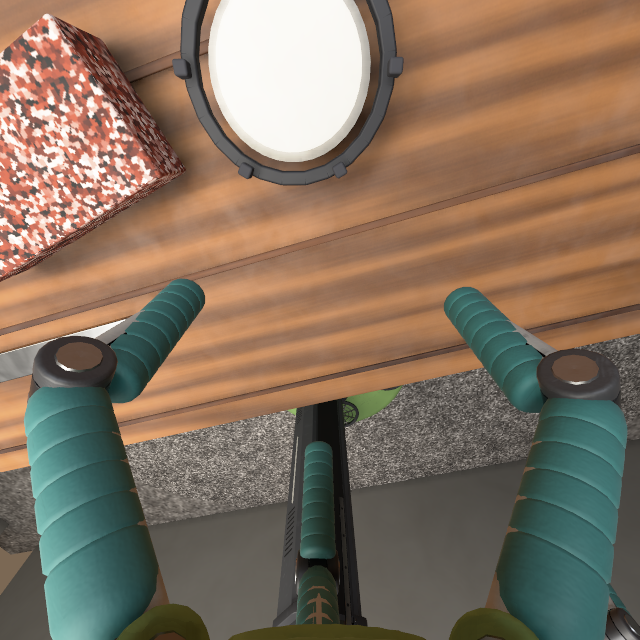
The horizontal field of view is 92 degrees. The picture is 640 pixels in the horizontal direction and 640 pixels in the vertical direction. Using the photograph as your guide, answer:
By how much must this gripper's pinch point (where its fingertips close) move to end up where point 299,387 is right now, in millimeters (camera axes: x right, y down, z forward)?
(-30, 77, 299)

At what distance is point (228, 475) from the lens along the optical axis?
5.621ft

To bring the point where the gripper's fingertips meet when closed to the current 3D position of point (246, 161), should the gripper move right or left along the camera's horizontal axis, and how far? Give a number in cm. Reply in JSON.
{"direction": "left", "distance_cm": 6.1}

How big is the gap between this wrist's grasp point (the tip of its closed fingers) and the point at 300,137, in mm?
198

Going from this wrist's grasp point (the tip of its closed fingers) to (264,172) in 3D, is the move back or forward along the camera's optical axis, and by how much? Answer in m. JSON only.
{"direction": "forward", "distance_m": 0.126}

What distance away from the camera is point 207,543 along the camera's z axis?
1.73m

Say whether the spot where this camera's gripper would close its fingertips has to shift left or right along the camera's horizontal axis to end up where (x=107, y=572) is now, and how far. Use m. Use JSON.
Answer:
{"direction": "left", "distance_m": 0.032}

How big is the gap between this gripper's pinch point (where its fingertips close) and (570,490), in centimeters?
8.8

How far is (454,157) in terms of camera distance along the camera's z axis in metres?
0.30

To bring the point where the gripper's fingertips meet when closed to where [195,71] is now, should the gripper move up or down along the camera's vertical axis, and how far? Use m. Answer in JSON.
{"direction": "up", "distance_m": 0.197}

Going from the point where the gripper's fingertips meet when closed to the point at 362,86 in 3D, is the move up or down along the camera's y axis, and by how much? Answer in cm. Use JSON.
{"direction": "up", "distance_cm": 19.1}

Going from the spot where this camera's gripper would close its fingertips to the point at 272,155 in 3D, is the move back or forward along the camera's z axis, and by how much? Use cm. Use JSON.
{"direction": "forward", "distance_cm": 12.4}

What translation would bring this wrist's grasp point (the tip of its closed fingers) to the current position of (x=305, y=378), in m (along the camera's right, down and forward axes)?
(-0.021, 0.064, 0.291)

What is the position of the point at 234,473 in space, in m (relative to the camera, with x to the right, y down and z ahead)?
(-0.473, 0.849, 1.705)

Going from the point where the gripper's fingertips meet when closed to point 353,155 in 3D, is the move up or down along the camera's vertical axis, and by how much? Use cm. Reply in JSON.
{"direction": "up", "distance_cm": 14.9}

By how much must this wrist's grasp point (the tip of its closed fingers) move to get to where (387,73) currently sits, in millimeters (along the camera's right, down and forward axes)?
(48, -194, 93)

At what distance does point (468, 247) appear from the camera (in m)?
0.34

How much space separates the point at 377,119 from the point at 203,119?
0.13 meters

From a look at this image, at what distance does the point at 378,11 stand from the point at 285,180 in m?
0.12
